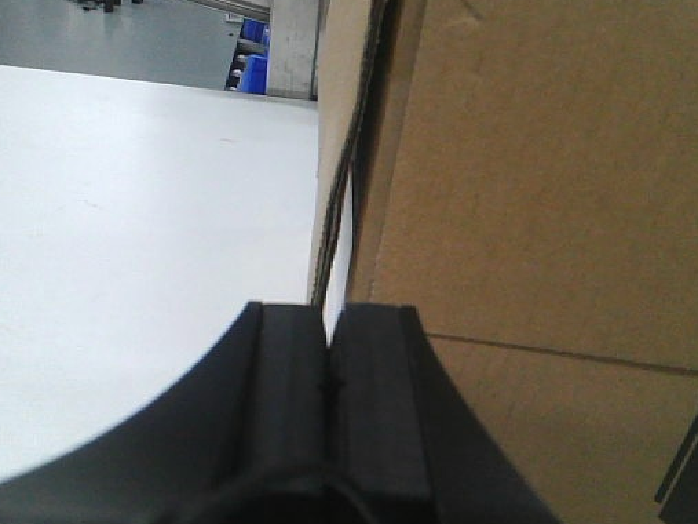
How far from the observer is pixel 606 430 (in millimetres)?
215

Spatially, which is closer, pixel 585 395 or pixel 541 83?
pixel 541 83

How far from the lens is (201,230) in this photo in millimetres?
466

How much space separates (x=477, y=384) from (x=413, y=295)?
48mm

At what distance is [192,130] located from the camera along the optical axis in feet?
1.988

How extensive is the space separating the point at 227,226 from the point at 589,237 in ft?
1.127

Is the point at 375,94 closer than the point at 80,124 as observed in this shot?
Yes

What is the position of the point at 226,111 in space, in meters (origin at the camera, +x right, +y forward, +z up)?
(-0.120, 0.654, 0.147)

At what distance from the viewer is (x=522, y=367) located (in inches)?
7.72

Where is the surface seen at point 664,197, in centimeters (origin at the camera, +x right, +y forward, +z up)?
(7.2, 16.1, 1.5)

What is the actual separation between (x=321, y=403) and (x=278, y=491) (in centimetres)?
1.7

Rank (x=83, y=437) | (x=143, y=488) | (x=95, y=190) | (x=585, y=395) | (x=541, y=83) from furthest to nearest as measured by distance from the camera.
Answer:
(x=95, y=190)
(x=83, y=437)
(x=585, y=395)
(x=541, y=83)
(x=143, y=488)

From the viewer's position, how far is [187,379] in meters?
0.088

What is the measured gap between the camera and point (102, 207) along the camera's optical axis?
472 mm

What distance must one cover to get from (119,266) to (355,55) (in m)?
0.274

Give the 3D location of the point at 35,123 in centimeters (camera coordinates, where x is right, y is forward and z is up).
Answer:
(-27.0, 57.2, 11.9)

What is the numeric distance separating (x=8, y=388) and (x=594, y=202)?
0.279 meters

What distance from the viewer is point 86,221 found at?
455 millimetres

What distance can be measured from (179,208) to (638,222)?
14.81 inches

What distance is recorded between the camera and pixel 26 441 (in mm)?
297

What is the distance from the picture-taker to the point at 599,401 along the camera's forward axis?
0.678ft

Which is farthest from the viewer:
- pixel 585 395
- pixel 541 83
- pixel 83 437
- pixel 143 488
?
pixel 83 437

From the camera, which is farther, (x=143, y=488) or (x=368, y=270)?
(x=368, y=270)
